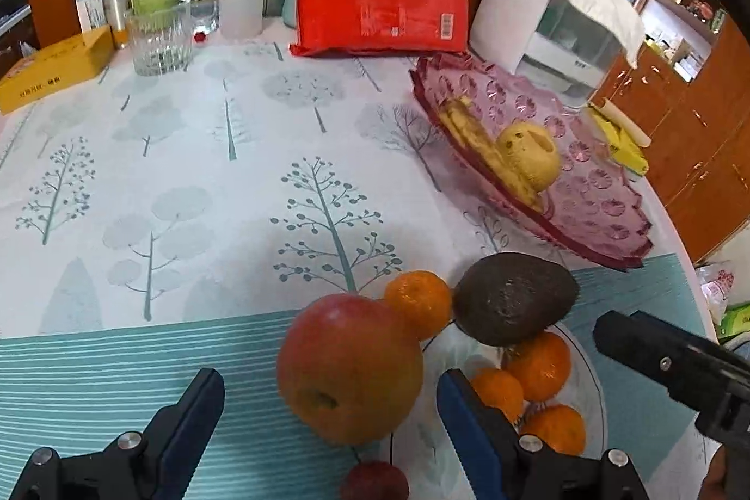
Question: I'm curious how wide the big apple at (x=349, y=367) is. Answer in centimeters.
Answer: Approximately 6.5 cm

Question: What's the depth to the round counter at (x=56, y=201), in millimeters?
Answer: Approximately 206 mm

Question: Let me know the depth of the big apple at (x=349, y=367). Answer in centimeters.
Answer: Approximately 12.6 cm

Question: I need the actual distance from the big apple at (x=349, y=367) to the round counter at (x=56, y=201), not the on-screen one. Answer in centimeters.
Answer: Approximately 26.7 cm

